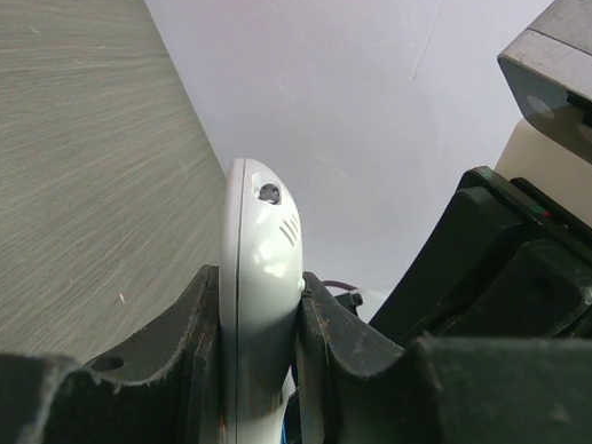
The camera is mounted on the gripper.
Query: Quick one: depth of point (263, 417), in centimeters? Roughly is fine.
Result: 12 cm
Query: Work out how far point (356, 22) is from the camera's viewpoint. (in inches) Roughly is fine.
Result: 25 in
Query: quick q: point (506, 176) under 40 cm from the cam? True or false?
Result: True
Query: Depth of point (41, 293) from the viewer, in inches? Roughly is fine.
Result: 11 in
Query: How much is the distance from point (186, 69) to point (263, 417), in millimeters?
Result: 623 mm
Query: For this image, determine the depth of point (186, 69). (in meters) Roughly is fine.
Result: 0.65 m
